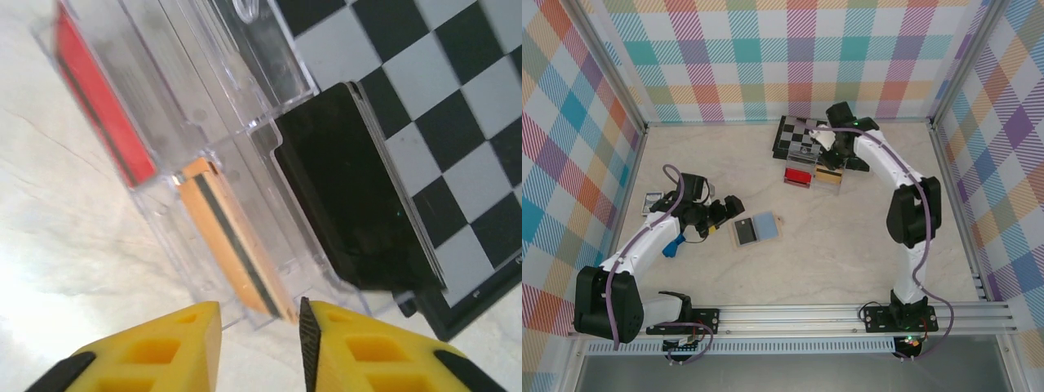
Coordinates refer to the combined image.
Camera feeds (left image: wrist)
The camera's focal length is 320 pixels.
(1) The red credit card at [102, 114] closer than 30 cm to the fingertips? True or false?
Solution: true
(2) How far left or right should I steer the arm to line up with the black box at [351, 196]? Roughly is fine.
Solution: From here, 4 cm right.
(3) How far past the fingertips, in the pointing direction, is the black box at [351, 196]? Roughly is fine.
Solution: Around 5 cm to go.
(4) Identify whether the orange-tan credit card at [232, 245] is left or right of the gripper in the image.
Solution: Left, judging by the image.
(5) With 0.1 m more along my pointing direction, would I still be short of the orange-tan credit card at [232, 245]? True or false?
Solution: false
